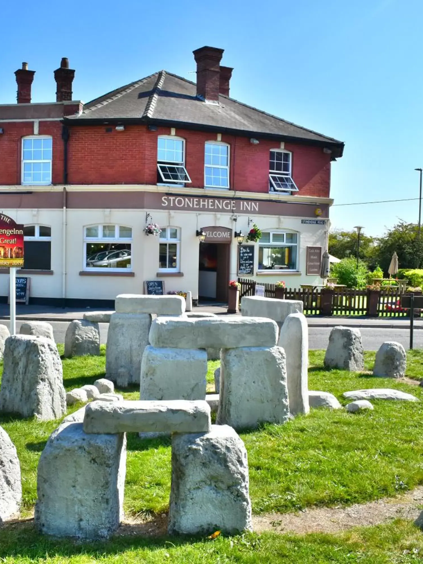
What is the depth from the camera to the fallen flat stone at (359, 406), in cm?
756.6
